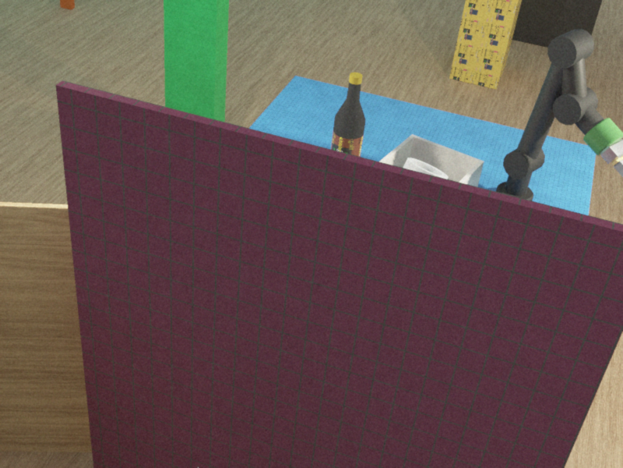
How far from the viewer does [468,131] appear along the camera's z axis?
240.7 centimetres

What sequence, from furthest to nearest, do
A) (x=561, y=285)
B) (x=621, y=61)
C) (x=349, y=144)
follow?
(x=621, y=61) → (x=349, y=144) → (x=561, y=285)

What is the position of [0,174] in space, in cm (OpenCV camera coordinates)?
(-118.3, -22.7, 313.7)

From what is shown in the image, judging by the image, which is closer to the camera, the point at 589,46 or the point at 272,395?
the point at 272,395

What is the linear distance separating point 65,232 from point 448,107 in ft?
8.457

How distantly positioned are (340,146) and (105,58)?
93.26 inches

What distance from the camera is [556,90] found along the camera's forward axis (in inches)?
74.34

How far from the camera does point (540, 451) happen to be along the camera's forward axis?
1.428 metres

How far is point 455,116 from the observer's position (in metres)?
2.475

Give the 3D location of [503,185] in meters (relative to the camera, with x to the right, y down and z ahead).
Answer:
(0.492, -0.125, 2.116)

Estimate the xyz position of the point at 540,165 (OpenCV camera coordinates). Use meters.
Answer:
(0.567, -0.169, 2.048)

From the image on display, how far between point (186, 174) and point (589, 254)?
64.2 cm

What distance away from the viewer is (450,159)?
2.071 metres

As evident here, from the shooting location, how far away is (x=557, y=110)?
1.896m

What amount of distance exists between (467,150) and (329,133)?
1.285 feet

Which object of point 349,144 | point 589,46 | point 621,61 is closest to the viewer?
point 589,46

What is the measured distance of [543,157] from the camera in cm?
204.2

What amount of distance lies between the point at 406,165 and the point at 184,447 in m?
0.811

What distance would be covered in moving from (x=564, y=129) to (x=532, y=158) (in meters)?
1.990

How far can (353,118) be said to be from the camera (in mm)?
1973

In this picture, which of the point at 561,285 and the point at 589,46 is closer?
the point at 561,285

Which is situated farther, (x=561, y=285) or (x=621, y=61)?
(x=621, y=61)

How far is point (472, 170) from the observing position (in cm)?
199.2
